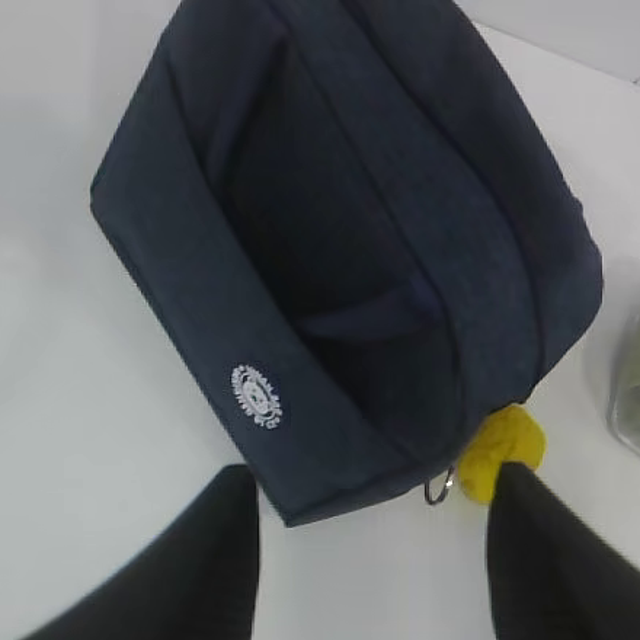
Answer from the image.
What's the along-axis gap between the gripper tips and the round white logo?
(A) 43.7 cm
(B) 19.9 cm
B
Please give the horizontal and the vertical move that line up the jaws with the bag located at (335, 202).
(A) 1.3 cm left, 2.1 cm up
(B) 1.3 cm left, 2.1 cm down
A
So how far away from us is the bag located at (335, 202) in this picture?
(A) 109.6 cm
(B) 26.0 cm
(C) 42.0 cm
(D) 67.8 cm
B
